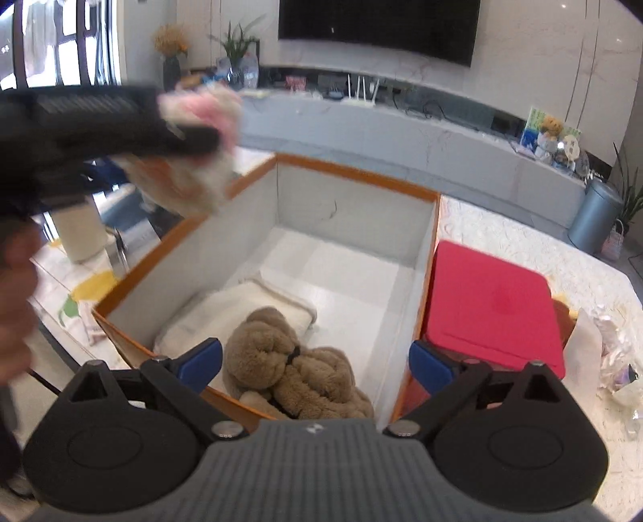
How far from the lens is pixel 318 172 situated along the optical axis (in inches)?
13.52

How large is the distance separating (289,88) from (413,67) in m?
0.836

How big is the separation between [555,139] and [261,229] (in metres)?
1.766

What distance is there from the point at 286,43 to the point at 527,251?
6.263 feet

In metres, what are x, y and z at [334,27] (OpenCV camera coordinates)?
(0.098, -1.395, 1.314)

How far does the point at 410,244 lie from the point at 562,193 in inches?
62.87

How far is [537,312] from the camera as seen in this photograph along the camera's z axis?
0.188 m

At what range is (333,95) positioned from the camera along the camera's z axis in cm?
160.0

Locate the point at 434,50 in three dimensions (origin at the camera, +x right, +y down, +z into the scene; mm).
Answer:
(628, -1182, 1210)

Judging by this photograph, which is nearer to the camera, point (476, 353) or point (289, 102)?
point (476, 353)

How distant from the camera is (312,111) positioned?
5.242 ft

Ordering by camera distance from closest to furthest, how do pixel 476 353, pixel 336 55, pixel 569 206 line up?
pixel 476 353, pixel 569 206, pixel 336 55

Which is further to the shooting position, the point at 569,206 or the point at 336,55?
the point at 336,55

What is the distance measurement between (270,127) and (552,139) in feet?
5.672

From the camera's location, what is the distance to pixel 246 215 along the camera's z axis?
0.333 meters

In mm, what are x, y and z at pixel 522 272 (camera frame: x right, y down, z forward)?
(180, 2, 221)

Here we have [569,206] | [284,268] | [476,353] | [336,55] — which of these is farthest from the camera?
[336,55]

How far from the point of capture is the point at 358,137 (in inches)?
62.77

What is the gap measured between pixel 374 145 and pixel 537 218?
1.044 m

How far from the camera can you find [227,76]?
1696 mm

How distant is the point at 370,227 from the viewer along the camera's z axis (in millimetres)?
359

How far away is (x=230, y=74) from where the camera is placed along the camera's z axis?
1671 mm
